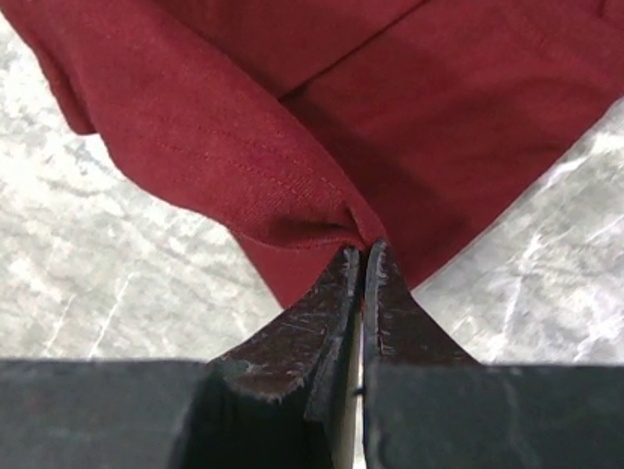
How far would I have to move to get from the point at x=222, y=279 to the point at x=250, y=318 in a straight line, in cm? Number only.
2.3
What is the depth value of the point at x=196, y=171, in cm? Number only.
21.4
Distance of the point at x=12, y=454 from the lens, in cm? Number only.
3.4
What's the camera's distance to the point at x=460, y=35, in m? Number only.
0.233
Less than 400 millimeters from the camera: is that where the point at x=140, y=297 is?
Yep.
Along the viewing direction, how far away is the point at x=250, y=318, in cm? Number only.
28.9
